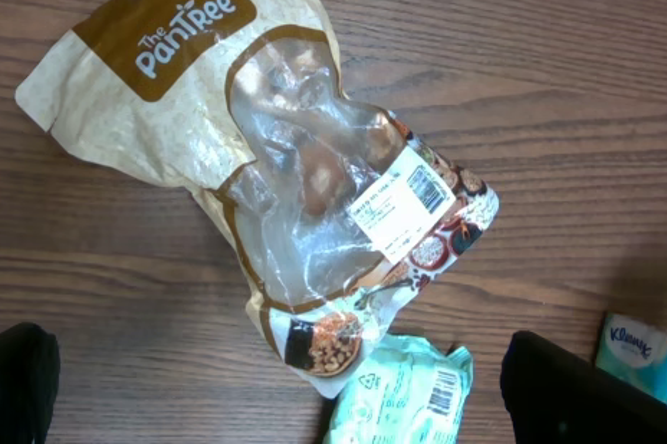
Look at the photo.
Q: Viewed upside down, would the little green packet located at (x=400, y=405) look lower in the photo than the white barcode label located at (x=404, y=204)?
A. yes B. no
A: B
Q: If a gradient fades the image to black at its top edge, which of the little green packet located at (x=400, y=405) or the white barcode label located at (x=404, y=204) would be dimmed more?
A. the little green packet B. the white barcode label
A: B
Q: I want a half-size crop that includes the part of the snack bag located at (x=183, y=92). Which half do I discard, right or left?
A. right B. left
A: A
